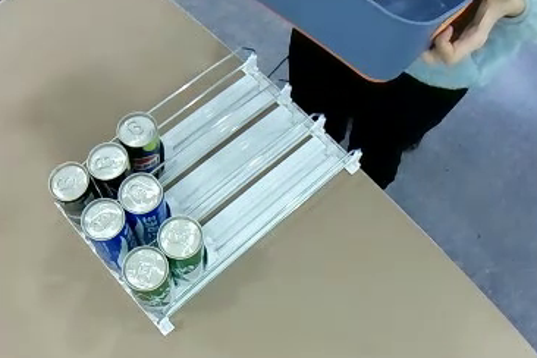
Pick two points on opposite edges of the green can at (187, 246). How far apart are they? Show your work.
Actual size ≈ 4.6 cm
Edges: (163, 253), (203, 243)
Size in pixels = √((203 − 163)² + (253 − 243)²) = 41 px
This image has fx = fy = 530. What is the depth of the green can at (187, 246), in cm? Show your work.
Distance = focal length × actual size ÷ size in pixels = 530 × 4.6 ÷ 41 = 59.5 cm
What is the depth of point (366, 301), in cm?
72.2
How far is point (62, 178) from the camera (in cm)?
61.7
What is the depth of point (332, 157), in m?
0.777
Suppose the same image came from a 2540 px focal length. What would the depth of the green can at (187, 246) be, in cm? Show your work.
Distance = focal length × actual size ÷ size in pixels = 2540 × 4.6 ÷ 41 = 285.0 cm
